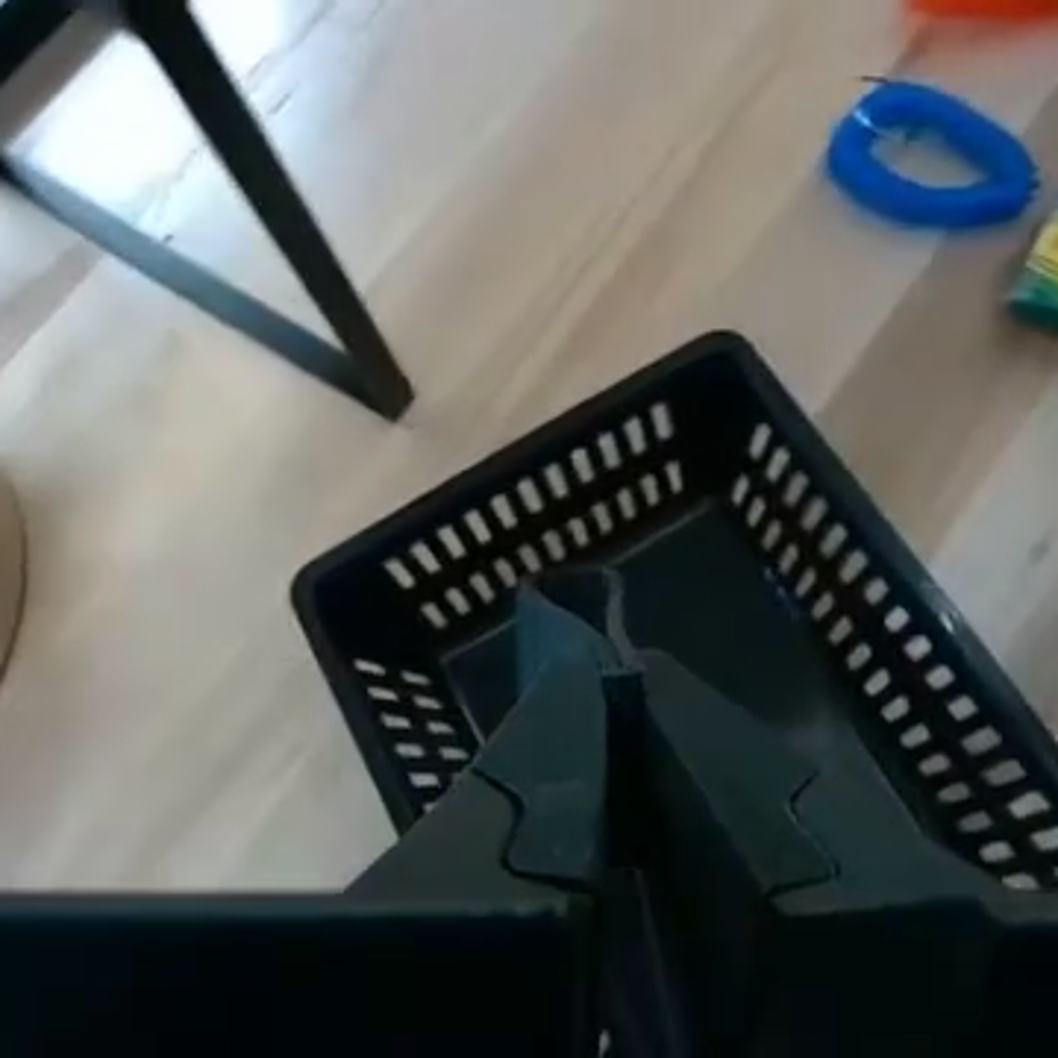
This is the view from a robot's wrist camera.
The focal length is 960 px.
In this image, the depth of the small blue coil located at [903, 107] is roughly 0.274 m.
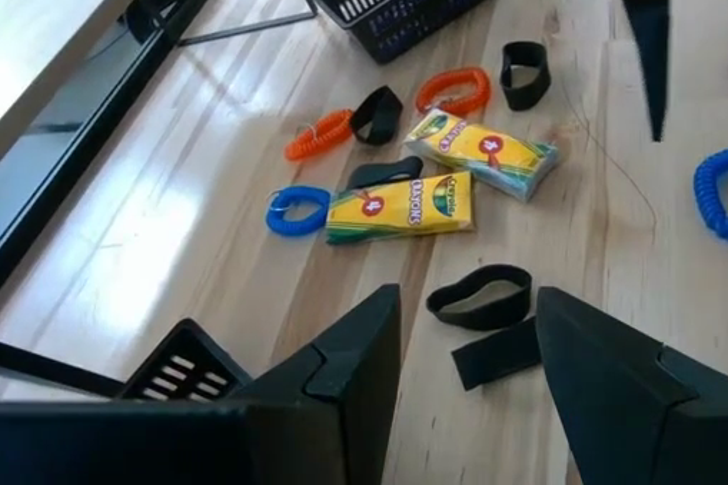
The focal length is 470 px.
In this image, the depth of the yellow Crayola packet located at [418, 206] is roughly 0.282 m.
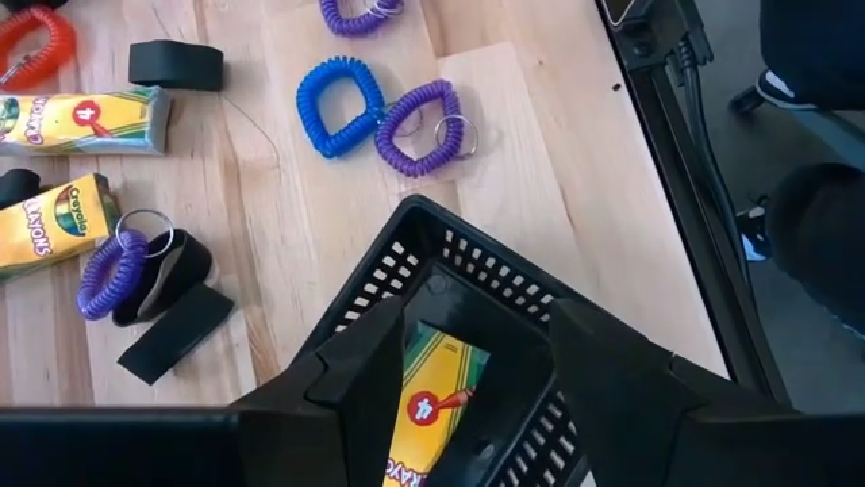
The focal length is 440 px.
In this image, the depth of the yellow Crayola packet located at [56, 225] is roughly 0.225 m.
